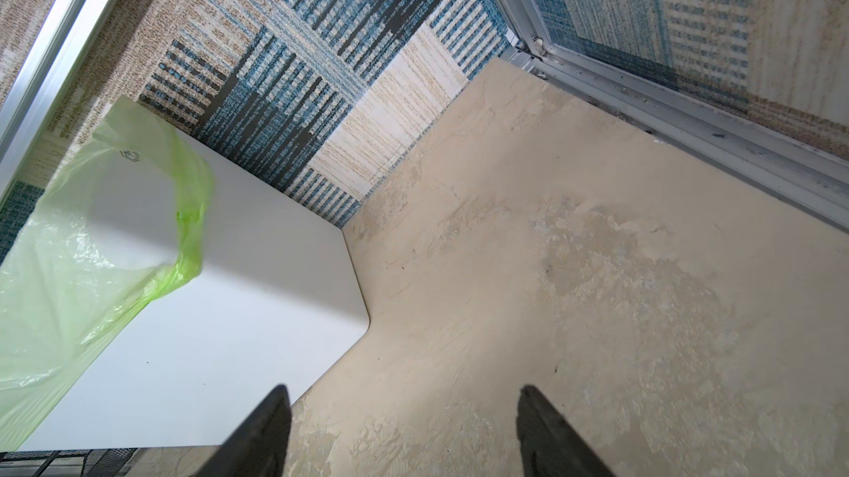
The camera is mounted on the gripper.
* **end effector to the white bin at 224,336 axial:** 0.186 meters.
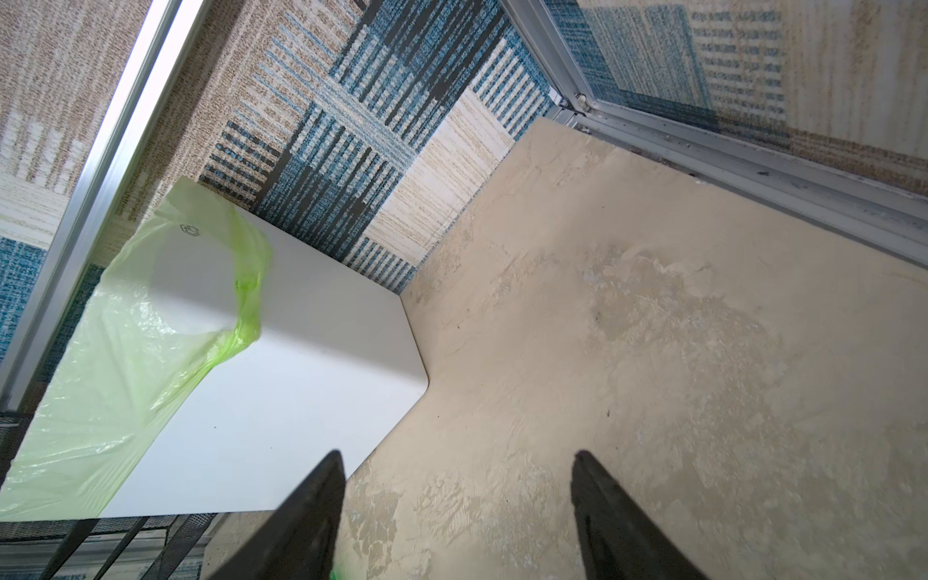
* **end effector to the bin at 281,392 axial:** 0.189 meters.
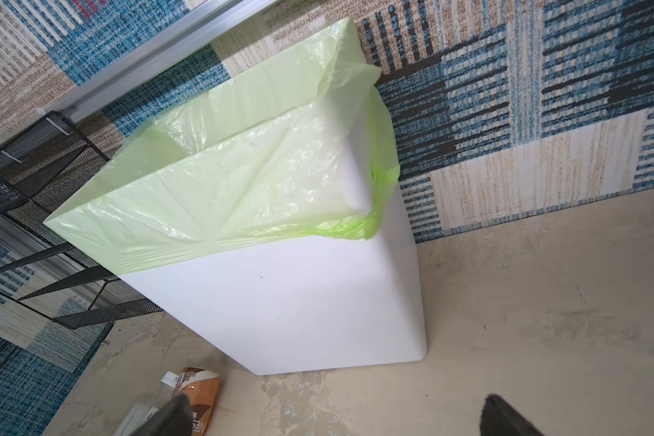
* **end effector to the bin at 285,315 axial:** 0.196 meters.
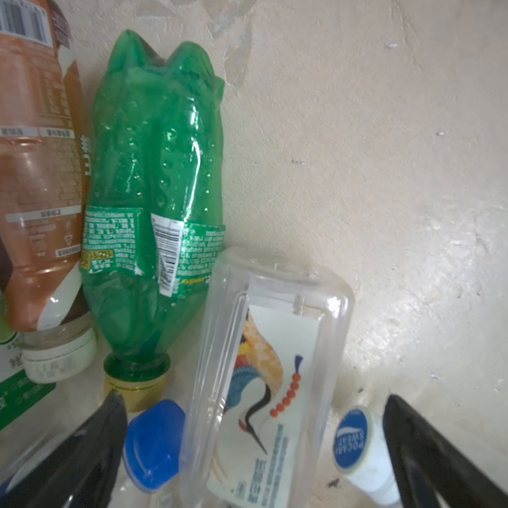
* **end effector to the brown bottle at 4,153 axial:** 0.054 meters.
